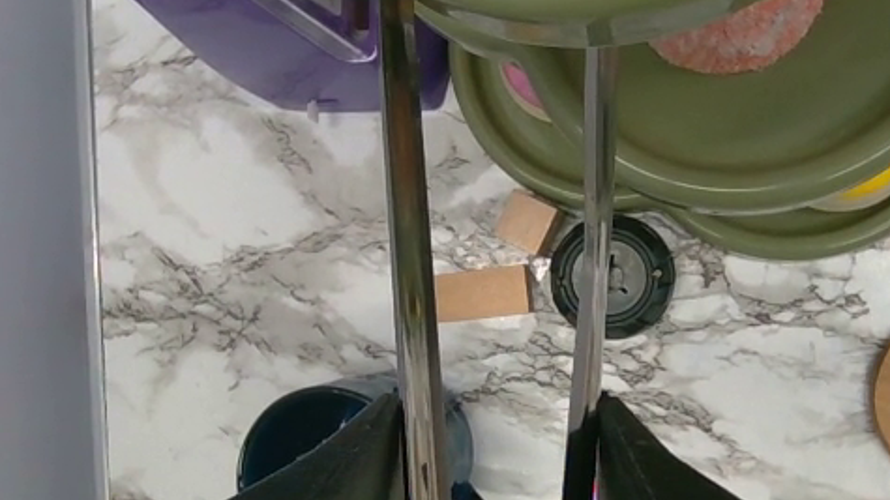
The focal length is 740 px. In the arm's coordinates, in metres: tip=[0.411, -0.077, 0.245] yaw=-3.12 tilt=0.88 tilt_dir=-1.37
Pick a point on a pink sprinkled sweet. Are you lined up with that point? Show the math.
Pink sprinkled sweet: pixel (756, 36)
Where the gripper would land if lowered vertically: (614, 353)
Offset right in the picture ≈ 0.055 m
Offset up in the picture ≈ 0.096 m
Picture right, in the arm's axes = (cos(yaw), sin(yaw)) = (cos(-3.12), sin(-3.12)) = (-1.000, -0.022)
Picture up, in the arm's axes = (-sin(yaw), cos(yaw)) = (0.022, -1.000)
Move = offset right * picture right + offset up * picture up = 0.055 * (-1.000, -0.022) + 0.096 * (0.022, -1.000) = (-0.053, -0.097) m
Target = tip + move = (0.411, -0.077) + (-0.053, -0.097) = (0.358, -0.174) m
Length of the move = sqrt((-0.053)^2 + (-0.097)^2) = 0.111 m
Lined up (within 0.02 m)? 0.111 >= 0.02, so no
